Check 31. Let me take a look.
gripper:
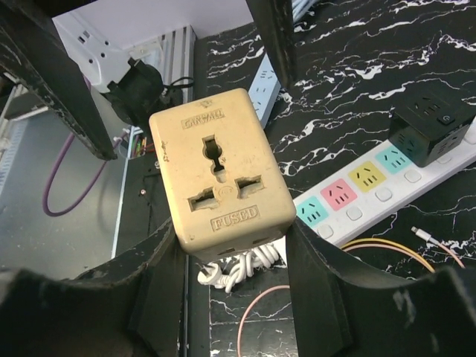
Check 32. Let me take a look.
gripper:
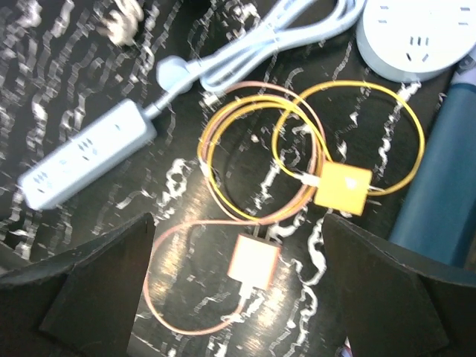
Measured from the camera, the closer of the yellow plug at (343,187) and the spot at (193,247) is the yellow plug at (343,187).
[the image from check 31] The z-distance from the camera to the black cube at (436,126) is 0.305 metres.
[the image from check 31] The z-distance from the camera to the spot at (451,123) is 0.302 metres.
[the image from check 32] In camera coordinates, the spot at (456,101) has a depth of 0.262 metres.
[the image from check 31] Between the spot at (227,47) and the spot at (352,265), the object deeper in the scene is the spot at (227,47).
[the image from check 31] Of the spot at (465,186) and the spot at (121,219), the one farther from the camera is the spot at (121,219).
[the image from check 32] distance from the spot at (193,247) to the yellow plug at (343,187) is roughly 0.168 metres
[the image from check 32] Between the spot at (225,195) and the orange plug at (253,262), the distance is 0.079 metres.
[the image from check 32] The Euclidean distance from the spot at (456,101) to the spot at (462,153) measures 0.048 metres.
